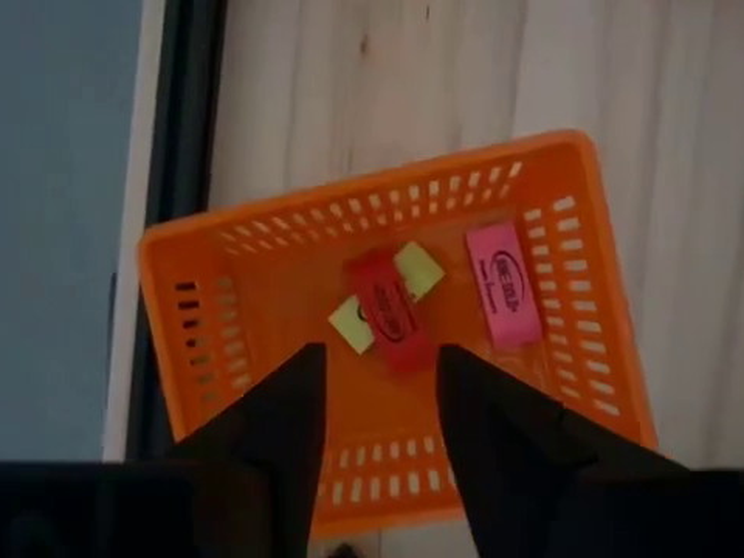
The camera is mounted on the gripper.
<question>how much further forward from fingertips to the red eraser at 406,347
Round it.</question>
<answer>8 cm</answer>
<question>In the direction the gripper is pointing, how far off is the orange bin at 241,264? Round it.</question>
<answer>11 cm</answer>
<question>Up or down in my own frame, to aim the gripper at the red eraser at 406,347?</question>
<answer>down</answer>
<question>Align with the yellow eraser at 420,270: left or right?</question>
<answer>right</answer>
